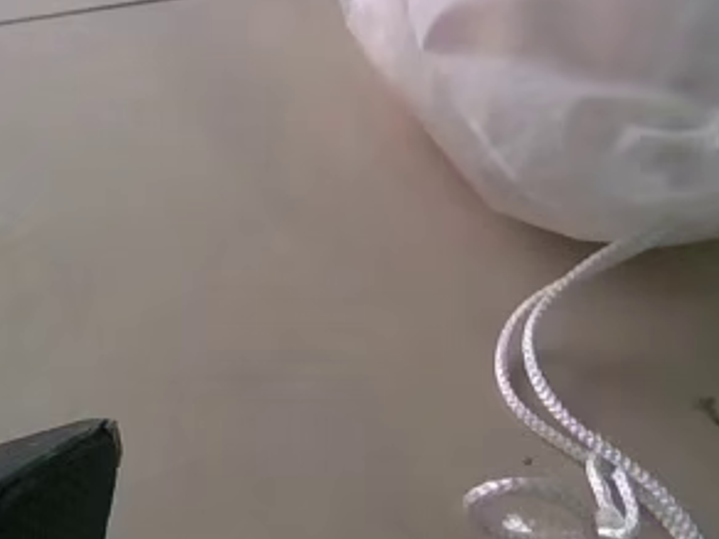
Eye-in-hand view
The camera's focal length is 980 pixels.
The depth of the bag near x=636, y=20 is 8.5 inches.
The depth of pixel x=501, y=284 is 9.3 inches.
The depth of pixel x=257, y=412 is 7.5 inches.
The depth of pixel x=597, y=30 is 8.6 inches.
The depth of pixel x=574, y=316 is 9.1 inches.
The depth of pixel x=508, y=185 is 9.1 inches.
